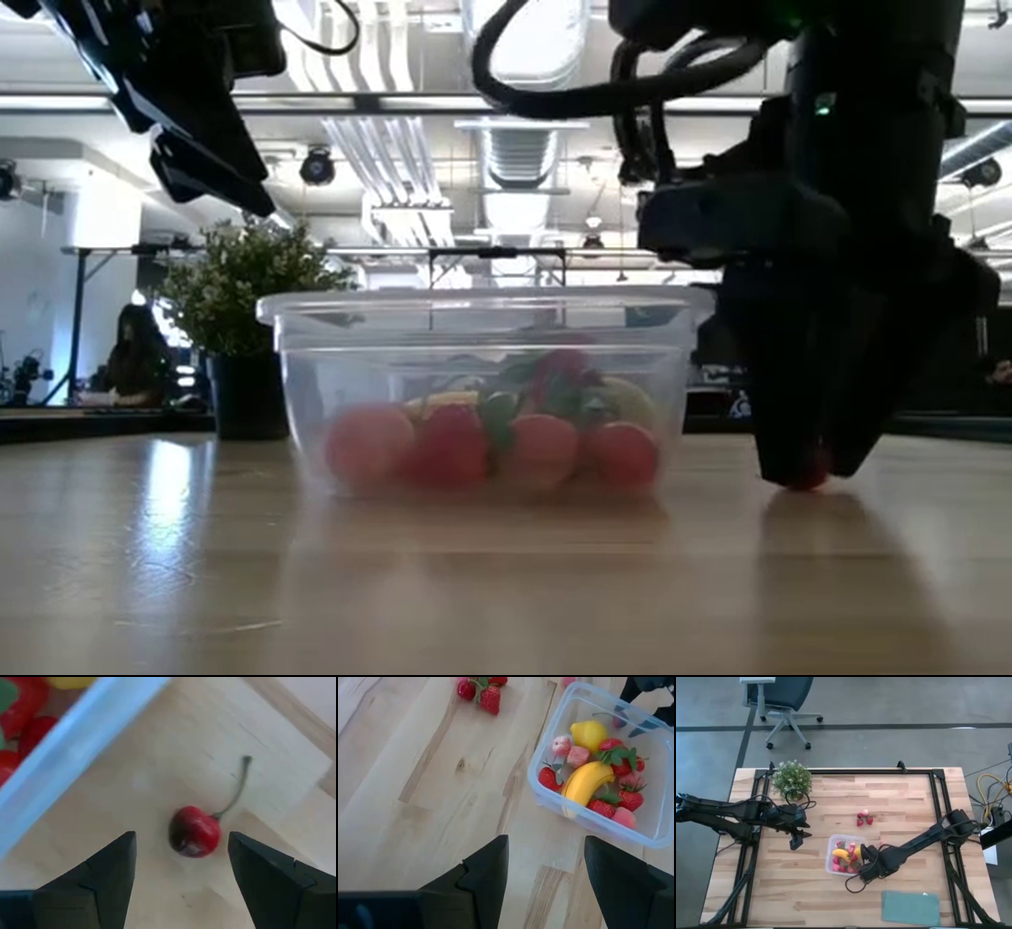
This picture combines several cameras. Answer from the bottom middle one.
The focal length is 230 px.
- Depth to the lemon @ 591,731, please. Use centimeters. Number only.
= 29.6
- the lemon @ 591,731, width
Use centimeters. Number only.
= 4.6
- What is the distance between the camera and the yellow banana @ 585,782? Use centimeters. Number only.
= 27.3
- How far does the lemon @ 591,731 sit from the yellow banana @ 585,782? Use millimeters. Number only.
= 74
